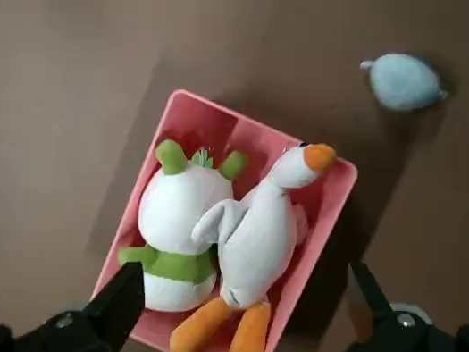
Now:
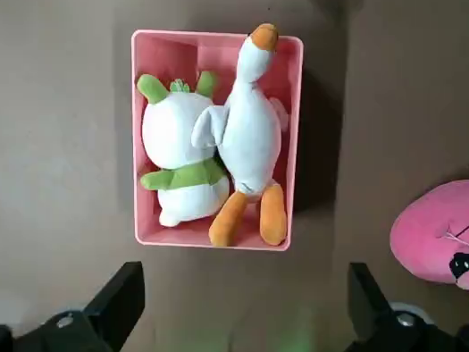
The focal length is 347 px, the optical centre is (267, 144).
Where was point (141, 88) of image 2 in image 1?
[159, 154]
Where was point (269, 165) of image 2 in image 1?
[267, 283]
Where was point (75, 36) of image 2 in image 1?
[113, 56]
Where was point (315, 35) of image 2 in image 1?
[370, 153]
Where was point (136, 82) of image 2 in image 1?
[156, 144]
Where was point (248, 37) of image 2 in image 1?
[300, 147]
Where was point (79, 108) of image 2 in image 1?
[87, 132]
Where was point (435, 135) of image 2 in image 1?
[460, 308]
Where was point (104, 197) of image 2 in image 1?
[74, 234]
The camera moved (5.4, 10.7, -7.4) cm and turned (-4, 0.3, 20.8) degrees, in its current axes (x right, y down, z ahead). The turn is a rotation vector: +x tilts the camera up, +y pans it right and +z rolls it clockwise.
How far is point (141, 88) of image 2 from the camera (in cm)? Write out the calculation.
In image 1: (159, 154)
Lens distortion: small
Without the rotation = (159, 154) rotated by (4, -0.3, -20.8) degrees = (164, 168)
Parallax in y = 168 - 88 = 80 px
Pixels from centre = 168 - 144 = 24 px
Depth = (focal length · move down - pixels from centre · move ahead) / parallax = (347 · 10.7 - 24 · (-7.4)) / 80 = (3712.9 - (-177.6)) / 80 = 3890.5 / 80 = 48.6 cm
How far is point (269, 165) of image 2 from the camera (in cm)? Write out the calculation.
In image 1: (267, 283)
Lens distortion: small
Without the rotation = (267, 283) rotated by (4, -0.3, -20.8) degrees = (309, 248)
Parallax in y = 248 - 165 = 83 px
Pixels from centre = 248 - 144 = 104 px
Depth = (focal length · move down - pixels from centre · move ahead) / parallax = (347 · 10.7 - 104 · (-7.4)) / 83 = (3712.9 - (-769.6)) / 83 = 4482.5 / 83 = 54.0 cm
